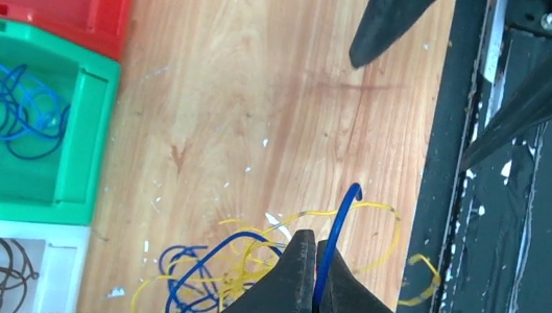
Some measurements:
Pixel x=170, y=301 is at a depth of 35.9 cm.
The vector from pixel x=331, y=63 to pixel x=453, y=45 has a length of 11.4 cm.
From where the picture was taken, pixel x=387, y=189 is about 37.7 cm away.
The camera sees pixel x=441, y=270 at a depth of 37.5 cm.
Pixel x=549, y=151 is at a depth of 38.5 cm.
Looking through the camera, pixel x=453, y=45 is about 39.6 cm away.
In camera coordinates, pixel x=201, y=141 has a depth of 37.3 cm.
